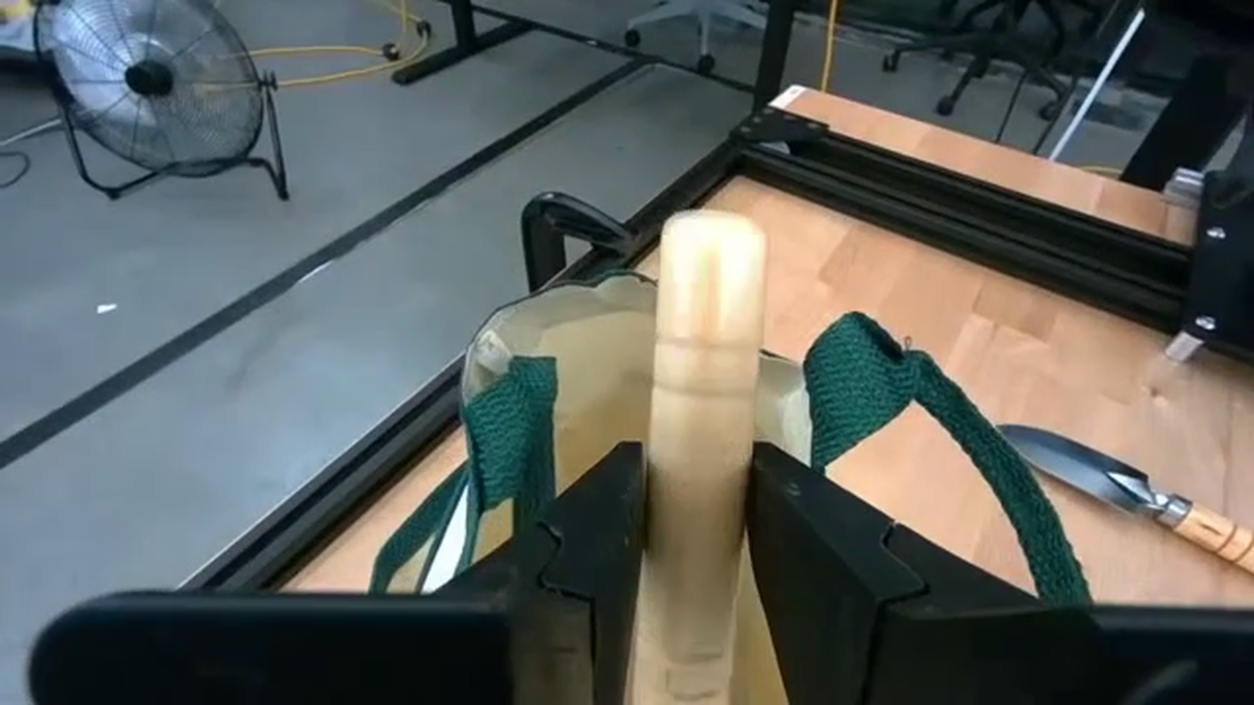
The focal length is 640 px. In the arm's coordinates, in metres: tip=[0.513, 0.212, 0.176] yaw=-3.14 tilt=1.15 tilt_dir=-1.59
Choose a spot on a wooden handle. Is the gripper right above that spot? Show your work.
Wooden handle: pixel (712, 281)
Going straight down, the gripper lands at: (691, 469)
Gap right in the picture: about 0.001 m
Gap up in the picture: about 0.011 m
Picture right, in the arm's axes = (cos(yaw), sin(yaw)) = (cos(-3.14), sin(-3.14)) = (-1.000, -0.002)
Picture up, in the arm's axes = (-sin(yaw), cos(yaw)) = (0.002, -1.000)
Move = gap right * picture right + gap up * picture up = 0.001 * (-1.000, -0.002) + 0.011 * (0.002, -1.000) = (-0.001, -0.011) m
Target = tip + move = (0.513, 0.212) + (-0.001, -0.011) = (0.512, 0.201) m
Length of the move = sqrt((-0.001)^2 + (-0.011)^2) = 0.011 m
Lined up (within 0.02 m)? 0.011 < 0.02, so yes
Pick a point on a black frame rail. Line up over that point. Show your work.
Black frame rail: pixel (1108, 265)
Going straight down, the gripper lands at: (691, 469)
Gap right in the picture: about 0.307 m
Gap up in the picture: about 0.274 m
Picture right, in the arm's axes = (cos(yaw), sin(yaw)) = (cos(-3.14), sin(-3.14)) = (-1.000, -0.002)
Picture up, in the arm's axes = (-sin(yaw), cos(yaw)) = (0.002, -1.000)
Move = gap right * picture right + gap up * picture up = 0.307 * (-1.000, -0.002) + 0.274 * (0.002, -1.000) = (-0.306, -0.275) m
Target = tip + move = (0.513, 0.212) + (-0.306, -0.275) = (0.207, -0.063) m
Length of the move = sqrt((-0.306)^2 + (-0.275)^2) = 0.411 m
Lined up before moving (within 0.02 m)? 0.411 >= 0.02, so no
